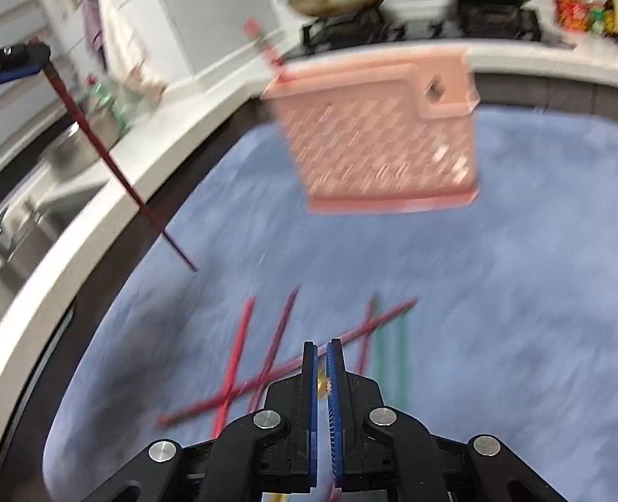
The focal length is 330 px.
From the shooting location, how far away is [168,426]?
0.794 ft

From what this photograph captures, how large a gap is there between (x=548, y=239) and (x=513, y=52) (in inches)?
19.03

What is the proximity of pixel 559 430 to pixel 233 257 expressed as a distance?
34.5 cm

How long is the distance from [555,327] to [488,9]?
872 millimetres

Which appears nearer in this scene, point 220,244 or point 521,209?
point 521,209

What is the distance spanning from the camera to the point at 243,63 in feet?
2.955

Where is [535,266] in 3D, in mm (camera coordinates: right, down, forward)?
(192, 11, 237)

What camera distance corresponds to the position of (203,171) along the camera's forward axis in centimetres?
63.0

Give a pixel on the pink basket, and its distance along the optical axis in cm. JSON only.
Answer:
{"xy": [381, 140], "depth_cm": 28.4}

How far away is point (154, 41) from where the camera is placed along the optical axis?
0.685 metres

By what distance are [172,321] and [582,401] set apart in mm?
374

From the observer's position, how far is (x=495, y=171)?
331mm

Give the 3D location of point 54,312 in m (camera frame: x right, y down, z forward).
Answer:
(-0.342, 0.076, 0.348)

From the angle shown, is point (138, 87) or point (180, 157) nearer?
point (180, 157)

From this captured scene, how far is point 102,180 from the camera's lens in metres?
0.572

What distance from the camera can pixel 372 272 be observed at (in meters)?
0.290

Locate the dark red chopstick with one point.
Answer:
(106,155)

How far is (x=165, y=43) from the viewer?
686mm

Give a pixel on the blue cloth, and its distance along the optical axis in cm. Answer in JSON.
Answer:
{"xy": [559, 312], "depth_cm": 20.3}
